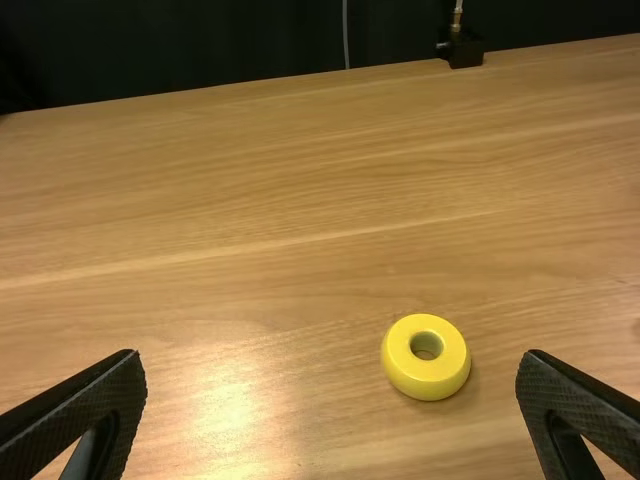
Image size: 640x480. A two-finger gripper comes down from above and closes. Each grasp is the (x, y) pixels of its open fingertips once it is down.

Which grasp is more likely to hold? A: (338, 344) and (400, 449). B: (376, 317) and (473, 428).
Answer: B

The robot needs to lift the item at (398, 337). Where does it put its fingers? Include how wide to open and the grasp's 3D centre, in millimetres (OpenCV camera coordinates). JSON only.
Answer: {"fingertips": [[364, 349], [487, 381]], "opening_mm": 69, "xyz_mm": [56, 71, 220]}

